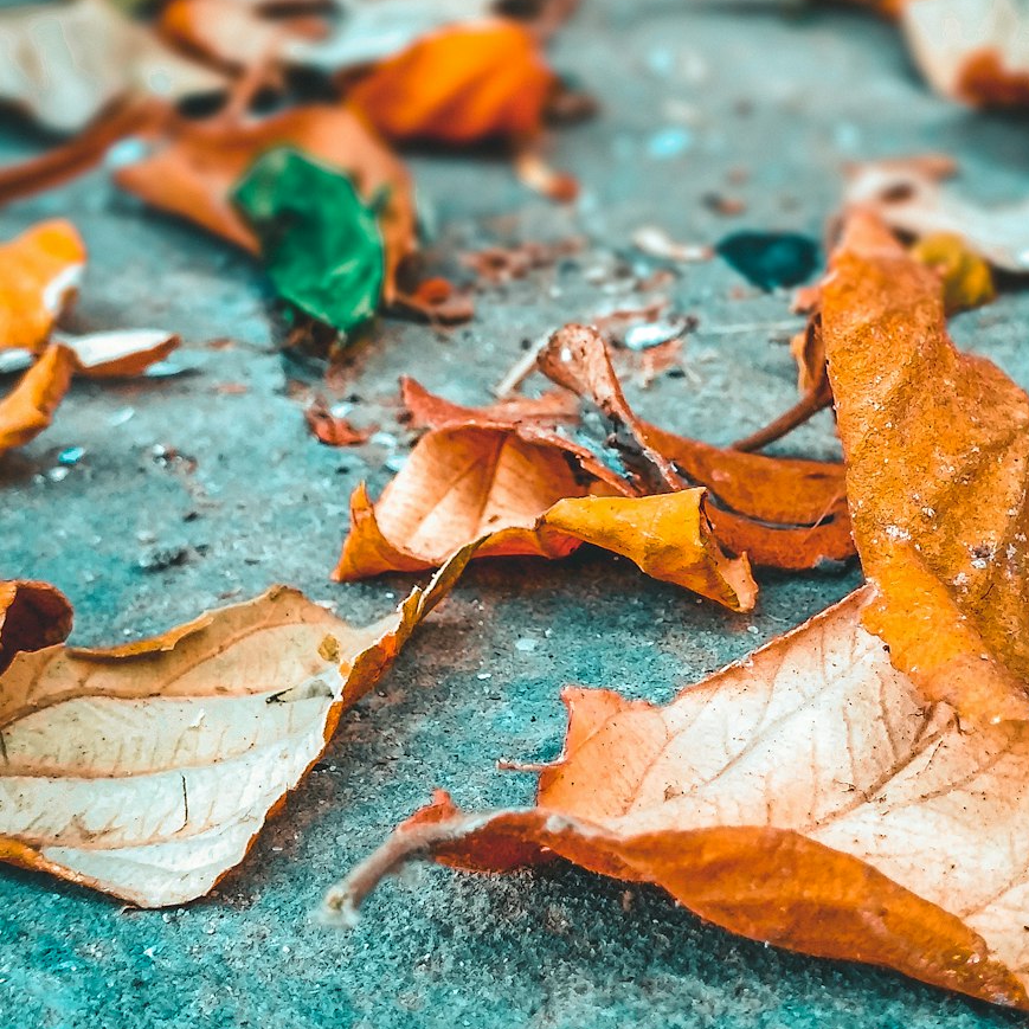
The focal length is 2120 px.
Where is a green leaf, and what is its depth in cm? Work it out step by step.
Position in the image: (314, 237)
Edges: (265, 154), (365, 321)
Size in the image = sqrt((365 - 265)**2 + (321 - 154)**2) = 195 px
Actual size ~ 3.8 cm
Distance from the camera = focal length * actual size / size in the image = 2120 * 3.8 / 195 = 41.3 cm
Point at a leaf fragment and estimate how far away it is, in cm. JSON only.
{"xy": [821, 812], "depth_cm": 27.1}
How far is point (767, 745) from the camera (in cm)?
28.0
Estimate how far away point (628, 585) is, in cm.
32.2
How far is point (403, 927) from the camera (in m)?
0.274
